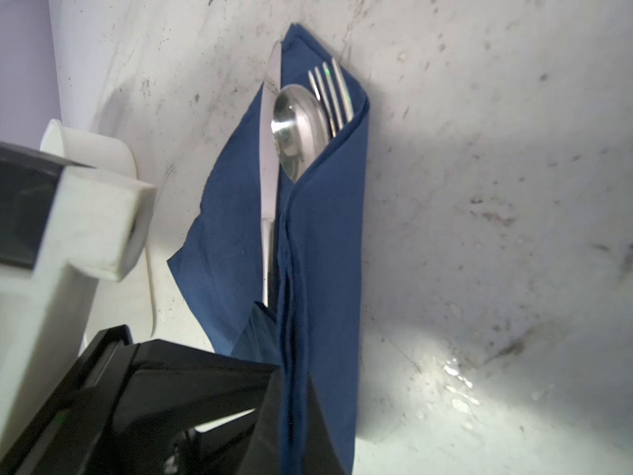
Camera-wise, the surface at (28, 444) or the surface at (32, 42), which is closer?
surface at (28, 444)
The surface at (431, 425) or the surface at (153, 60), farther from camera?
surface at (153, 60)
whats closer to the camera the surface at (551, 291) or the surface at (4, 410)
surface at (4, 410)
Find the distance between the surface at (563, 403) and the camera. I need it in centimeters. Number only.
9.6
How far apart, point to point, are the surface at (28, 444) and the surface at (563, 403) (centimeters)? Number only.
16.4
